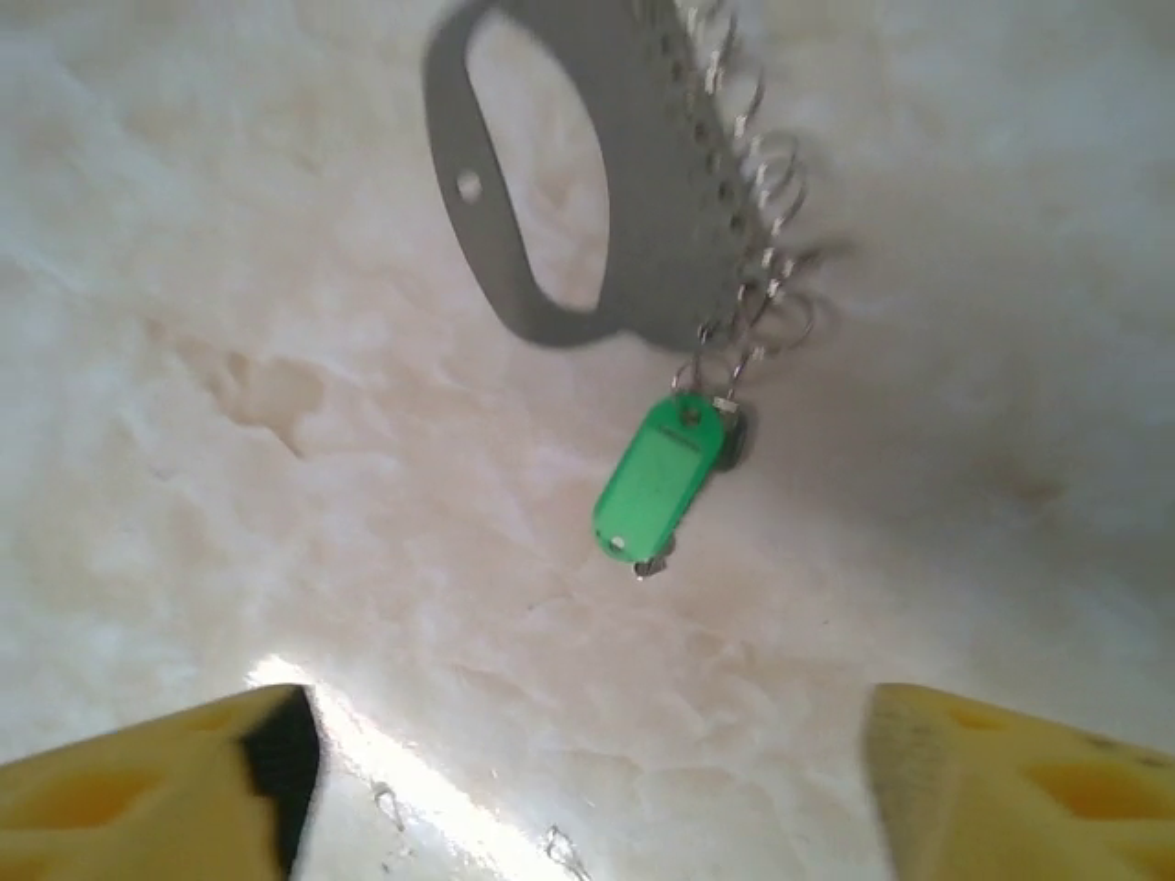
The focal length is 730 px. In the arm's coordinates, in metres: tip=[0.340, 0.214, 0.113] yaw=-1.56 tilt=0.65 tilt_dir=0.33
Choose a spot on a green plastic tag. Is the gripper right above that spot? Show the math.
Green plastic tag: pixel (667, 463)
Where the gripper would land: (678, 641)
Offset right in the picture ≈ -0.001 m
Offset up in the picture ≈ 0.047 m
Picture right, in the arm's axes = (cos(yaw), sin(yaw)) = (cos(-1.56), sin(-1.56)) = (0.011, -1.000)
Picture up, in the arm's axes = (-sin(yaw), cos(yaw)) = (1.000, 0.011)
Move = offset right × picture right + offset up × picture up = -0.001 × (0.011, -1.000) + 0.047 × (1.000, 0.011) = (0.047, 0.002) m
Target = tip + move = (0.340, 0.214) + (0.047, 0.002) = (0.387, 0.216) m
Distance to move = √(0.047² + 0.002²) = 0.047 m
Lined up (within 0.02 m)? 0.047 ≥ 0.02, so no
